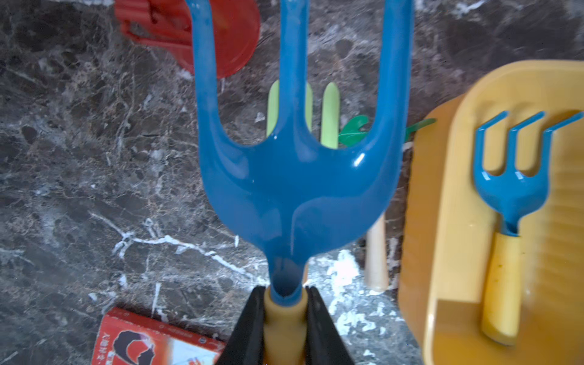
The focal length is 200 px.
Q1. how far is it the spot at (x=257, y=73) to the spot at (x=97, y=39)
Answer in cm.
A1. 15.9 cm

Q2. i need the depth for the spot at (x=118, y=172)
Answer in cm.
A2. 21.2 cm

Q3. Please report the distance between the lens and the spot at (x=506, y=287). Answer in cm.
A3. 19.5 cm

Q4. Work out how far the spot at (x=257, y=73) is from the camera's viewpoint. Answer in cm.
A4. 20.0 cm

